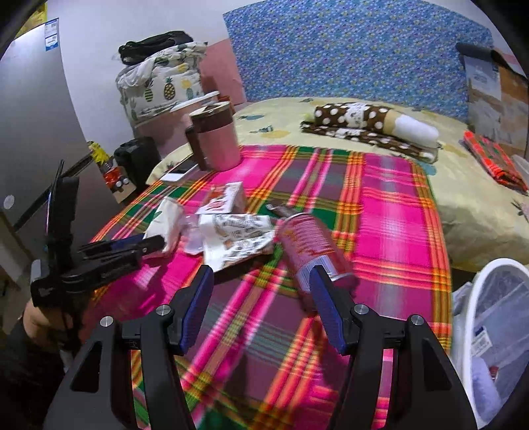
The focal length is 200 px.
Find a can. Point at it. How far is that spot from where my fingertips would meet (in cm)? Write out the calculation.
Where the fingertips would meet: pixel (259, 276), depth ≈ 12.9 cm
Can: pixel (305, 239), depth ≈ 17.2 cm
Forward = object depth - fingertip depth = 17.2 - 12.9 = 4.3 cm
Right of the fingertips ≈ 4.0 cm
Down from the fingertips ≈ -2.0 cm
Distance = √(forward² + right² + down²) = √(4.3² + 4.0² + (-2.0)²) = 6.2 cm
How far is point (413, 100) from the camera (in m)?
0.811
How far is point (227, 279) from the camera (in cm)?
21.6
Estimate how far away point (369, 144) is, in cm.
55.8
